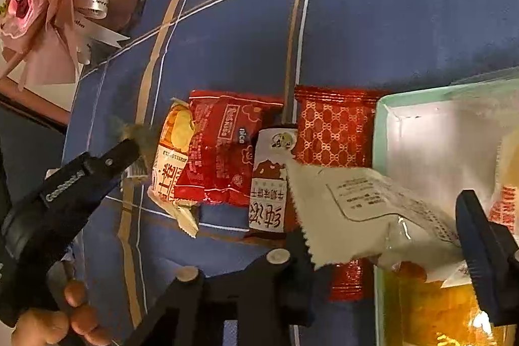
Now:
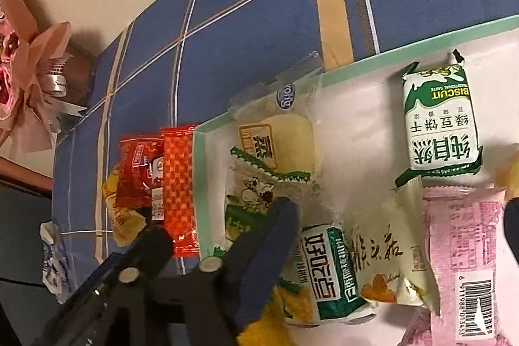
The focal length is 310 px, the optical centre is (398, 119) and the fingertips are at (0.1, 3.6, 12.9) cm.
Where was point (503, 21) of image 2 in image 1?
out of view
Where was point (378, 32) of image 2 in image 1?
out of view
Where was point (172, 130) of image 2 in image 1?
[316, 92]
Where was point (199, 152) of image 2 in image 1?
[380, 138]
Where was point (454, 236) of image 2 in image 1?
out of view
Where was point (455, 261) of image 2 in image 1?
out of view
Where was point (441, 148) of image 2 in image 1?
out of view
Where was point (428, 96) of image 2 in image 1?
out of view
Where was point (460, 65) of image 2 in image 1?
out of view
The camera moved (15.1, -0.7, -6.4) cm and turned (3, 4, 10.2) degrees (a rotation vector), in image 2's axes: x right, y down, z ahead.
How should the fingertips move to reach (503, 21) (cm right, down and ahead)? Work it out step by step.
Match in image 1: out of view, so can't triangulate
Depth by eye ≈ 18.7 cm
Right of the camera ≈ 6.9 cm
Down from the camera ≈ -6.3 cm
Offset = (right, down, depth) − fingertips = (6.9, -6.3, 18.7) − (0.1, 3.6, 12.9) = (6.8, -9.9, 5.8) cm
Would closing now pinch that exact spot? no
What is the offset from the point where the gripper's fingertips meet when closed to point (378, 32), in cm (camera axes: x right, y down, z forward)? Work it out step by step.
Match in image 1: out of view, so can't triangulate
Depth by eye ≈ 24.0 cm
Right of the camera ≈ -1.6 cm
Down from the camera ≈ -6.9 cm
Offset = (right, down, depth) − fingertips = (-1.6, -6.9, 24.0) − (0.1, 3.6, 12.9) = (-1.7, -10.5, 11.1) cm
Would closing now pinch that exact spot? no
